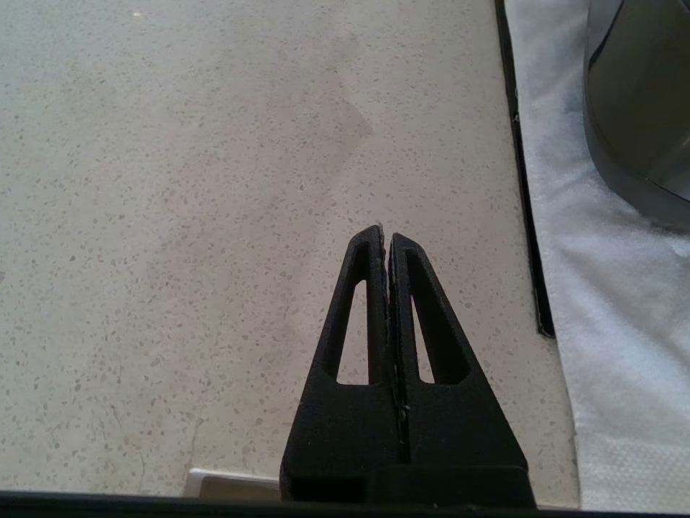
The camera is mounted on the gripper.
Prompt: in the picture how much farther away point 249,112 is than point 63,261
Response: 3.3in

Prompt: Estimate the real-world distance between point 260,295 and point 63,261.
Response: 5.5in

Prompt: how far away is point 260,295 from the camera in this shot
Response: 12.4in

